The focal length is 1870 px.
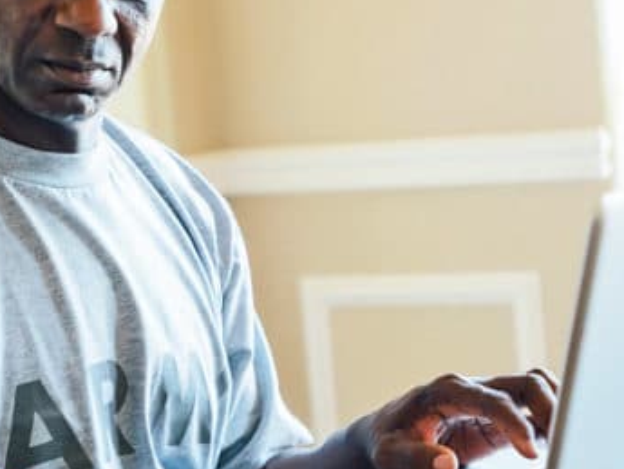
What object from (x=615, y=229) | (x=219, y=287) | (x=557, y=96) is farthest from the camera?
(x=557, y=96)

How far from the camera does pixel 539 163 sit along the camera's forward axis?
9.61 feet

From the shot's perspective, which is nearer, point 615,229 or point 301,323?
point 615,229

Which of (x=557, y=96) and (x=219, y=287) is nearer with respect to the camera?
(x=219, y=287)

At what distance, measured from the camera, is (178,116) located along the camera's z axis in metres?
3.10

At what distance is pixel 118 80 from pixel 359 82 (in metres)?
1.62

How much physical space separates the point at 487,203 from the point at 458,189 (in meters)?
0.05

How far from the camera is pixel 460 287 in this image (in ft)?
9.92

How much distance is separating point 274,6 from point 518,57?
45cm

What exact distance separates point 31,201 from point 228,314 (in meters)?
0.26

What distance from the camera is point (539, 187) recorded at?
9.68ft

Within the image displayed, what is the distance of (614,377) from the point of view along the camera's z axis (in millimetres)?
1103

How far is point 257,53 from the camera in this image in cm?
316

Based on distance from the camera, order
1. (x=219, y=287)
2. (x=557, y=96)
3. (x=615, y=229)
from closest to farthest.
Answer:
(x=615, y=229), (x=219, y=287), (x=557, y=96)

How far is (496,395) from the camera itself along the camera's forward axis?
141cm

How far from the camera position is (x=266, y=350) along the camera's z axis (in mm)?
1721

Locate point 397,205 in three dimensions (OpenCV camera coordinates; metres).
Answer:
(0.14, -0.05, 3.06)

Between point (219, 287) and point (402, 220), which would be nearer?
point (219, 287)

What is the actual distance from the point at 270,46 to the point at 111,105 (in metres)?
0.37

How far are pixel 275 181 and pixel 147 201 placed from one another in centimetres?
151

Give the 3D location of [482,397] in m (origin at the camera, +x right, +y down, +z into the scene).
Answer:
(0.13, 0.12, 1.41)

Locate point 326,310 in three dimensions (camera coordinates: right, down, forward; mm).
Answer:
(24, 128, 3160)

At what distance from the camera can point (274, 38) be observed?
3.15m
